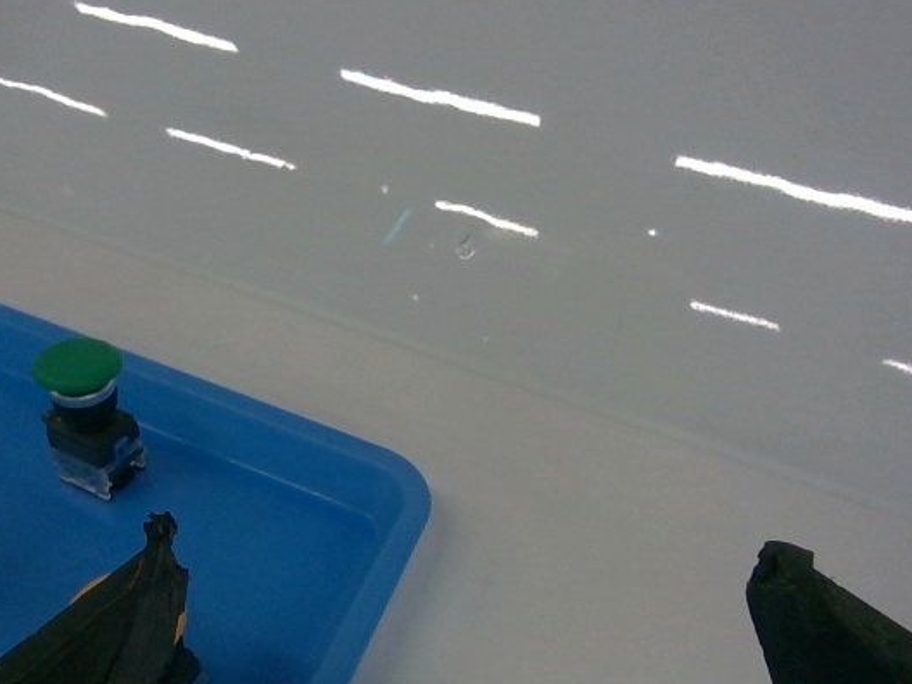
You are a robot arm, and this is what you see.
Query: Is the green button at column 78, row 367 to the gripper's left or to its right?
Result: Easy: left.
Query: Forward gap along the gripper's axis between gripper tips and the green button at column 78, row 367?
Result: Something like 19.8cm.
